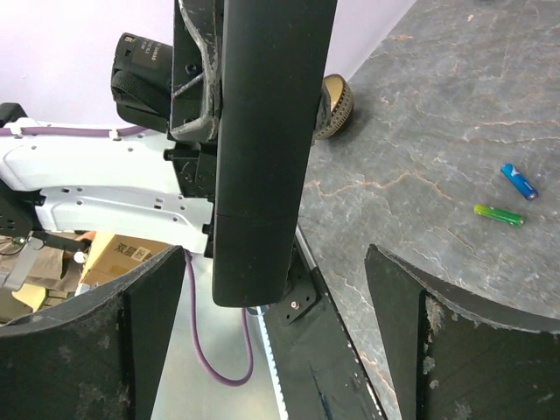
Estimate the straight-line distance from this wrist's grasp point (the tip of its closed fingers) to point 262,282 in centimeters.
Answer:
2.9

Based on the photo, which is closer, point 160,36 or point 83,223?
point 83,223

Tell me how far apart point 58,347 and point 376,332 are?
0.351 meters

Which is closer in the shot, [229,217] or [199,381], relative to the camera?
[229,217]

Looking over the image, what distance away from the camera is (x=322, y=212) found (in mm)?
520

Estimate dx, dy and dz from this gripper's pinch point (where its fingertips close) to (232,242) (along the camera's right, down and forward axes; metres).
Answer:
(-0.019, -0.003, 0.008)

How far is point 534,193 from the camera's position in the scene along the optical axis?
11.78 inches

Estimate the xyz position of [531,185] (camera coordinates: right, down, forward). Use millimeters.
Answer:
(232, -23, 310)

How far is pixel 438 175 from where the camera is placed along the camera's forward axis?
391mm

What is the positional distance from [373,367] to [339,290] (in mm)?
101

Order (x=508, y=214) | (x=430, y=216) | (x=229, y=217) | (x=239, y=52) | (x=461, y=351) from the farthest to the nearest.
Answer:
(x=430, y=216)
(x=508, y=214)
(x=229, y=217)
(x=239, y=52)
(x=461, y=351)

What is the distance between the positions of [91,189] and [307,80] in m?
0.347

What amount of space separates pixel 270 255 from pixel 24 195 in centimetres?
33.6

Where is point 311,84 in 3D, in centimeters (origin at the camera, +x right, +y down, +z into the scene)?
(1.2, -4.7, 12.6)

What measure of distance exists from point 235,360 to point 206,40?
480 millimetres

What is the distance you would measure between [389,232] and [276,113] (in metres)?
0.317

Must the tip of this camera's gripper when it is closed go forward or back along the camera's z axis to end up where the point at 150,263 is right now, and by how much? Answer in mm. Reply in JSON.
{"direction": "back", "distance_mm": 29}

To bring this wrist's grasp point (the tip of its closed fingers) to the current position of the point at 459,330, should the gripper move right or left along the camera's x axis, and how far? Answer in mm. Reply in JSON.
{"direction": "right", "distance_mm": 41}

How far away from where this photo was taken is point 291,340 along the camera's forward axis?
44.8 cm

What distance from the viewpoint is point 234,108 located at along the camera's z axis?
0.416 ft

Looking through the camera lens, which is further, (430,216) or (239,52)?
(430,216)

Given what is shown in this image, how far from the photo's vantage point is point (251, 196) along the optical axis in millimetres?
147

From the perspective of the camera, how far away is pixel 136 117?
0.290 meters

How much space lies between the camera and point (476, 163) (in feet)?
1.186

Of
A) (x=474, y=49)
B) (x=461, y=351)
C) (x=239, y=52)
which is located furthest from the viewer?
(x=474, y=49)

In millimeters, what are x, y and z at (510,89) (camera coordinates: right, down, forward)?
(253, -132, 368)

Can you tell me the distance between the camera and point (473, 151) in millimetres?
371
